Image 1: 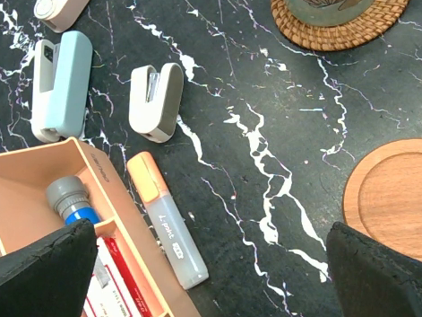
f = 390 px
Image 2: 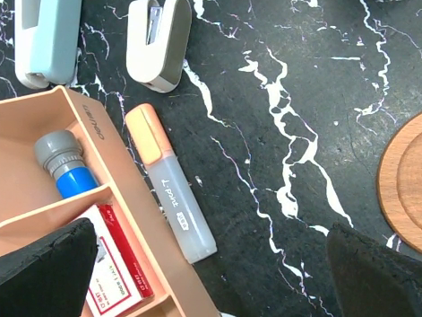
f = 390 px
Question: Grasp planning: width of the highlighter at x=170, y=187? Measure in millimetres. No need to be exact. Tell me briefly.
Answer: About 23 mm across.

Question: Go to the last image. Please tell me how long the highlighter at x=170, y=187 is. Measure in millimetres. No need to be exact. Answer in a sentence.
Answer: My estimate is 115 mm.

